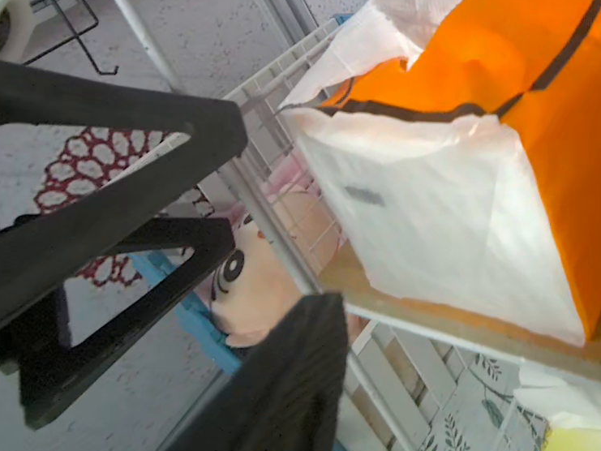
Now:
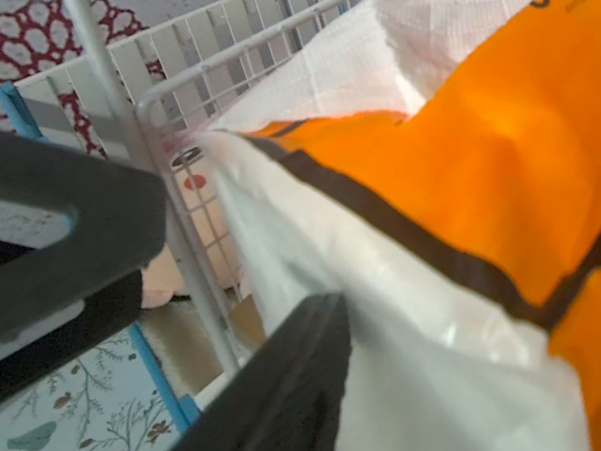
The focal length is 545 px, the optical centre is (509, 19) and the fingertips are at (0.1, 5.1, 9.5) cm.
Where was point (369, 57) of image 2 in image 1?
[377, 35]
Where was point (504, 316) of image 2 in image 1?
[474, 117]
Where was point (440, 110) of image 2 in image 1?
[431, 55]
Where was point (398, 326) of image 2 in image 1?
[417, 165]
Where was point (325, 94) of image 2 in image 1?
[353, 64]
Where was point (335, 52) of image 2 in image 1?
[353, 39]
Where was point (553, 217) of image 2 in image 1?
[504, 81]
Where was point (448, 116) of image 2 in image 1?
[436, 57]
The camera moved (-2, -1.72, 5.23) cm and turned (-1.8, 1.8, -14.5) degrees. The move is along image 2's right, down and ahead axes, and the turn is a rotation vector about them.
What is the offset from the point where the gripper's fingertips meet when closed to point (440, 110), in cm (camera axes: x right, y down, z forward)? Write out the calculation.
Same point in image 1: (431, 55)
Lens distortion: small
Without the rotation = (431, 55) rotated by (1.8, -1.8, 14.5) degrees = (409, 15)
Disparity in y = 15 - 110 = -95 px
Pixels from centre = 15 - 19 = -4 px
Depth = (focal length * move down - pixels from centre * move ahead) / disparity = (545 * (-1.72) - (-4) * 5.23) / (-95) = (-937.4 - (-20.92)) / (-95) = -916.48 / (-95) = 9.6 cm
Right of the camera = (x - centre x) * depth / focal length = (440 - 509) * 9.6 / 545 = -1.2 cm
Down from the camera = (y - centre y) * depth / focal length = (110 - 19) * 9.6 / 545 = 1.6 cm
From the fingertips = (right, down, depth) - fingertips = (-1.2, 1.6, 9.6) - (0.1, 5.1, 9.5) = (-1.3, -3.5, 0.1) cm
Would the fingertips close on that exact spot? no
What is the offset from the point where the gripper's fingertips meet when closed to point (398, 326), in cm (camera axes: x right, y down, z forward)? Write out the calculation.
Same point in image 1: (417, 165)
Lens distortion: small
Without the rotation = (417, 165) rotated by (1.8, -1.8, 14.5) degrees = (369, 118)
Disparity in y = 118 - 326 = -208 px
Pixels from centre = 118 - 19 = 99 px
Depth = (focal length * move down - pixels from centre * move ahead) / disparity = (545 * (-1.72) - 99 * 5.23) / (-208) = (-937.4 - 517.77) / (-208) = -1455.17 / (-208) = 7.0 cm
Right of the camera ≈ -1.4 cm
Down from the camera ≈ 3.7 cm
From the fingertips = (right, down, depth) - fingertips = (-1.4, 3.7, 7.0) - (0.1, 5.1, 9.5) = (-1.5, -1.4, -2.5) cm
Would the fingertips close on that exact spot? no
